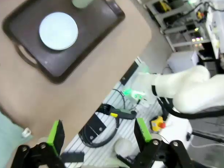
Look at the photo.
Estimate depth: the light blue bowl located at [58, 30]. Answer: 33.7cm
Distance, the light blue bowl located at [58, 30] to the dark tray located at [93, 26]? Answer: 15.2cm
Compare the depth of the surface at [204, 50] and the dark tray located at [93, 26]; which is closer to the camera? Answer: the dark tray located at [93, 26]
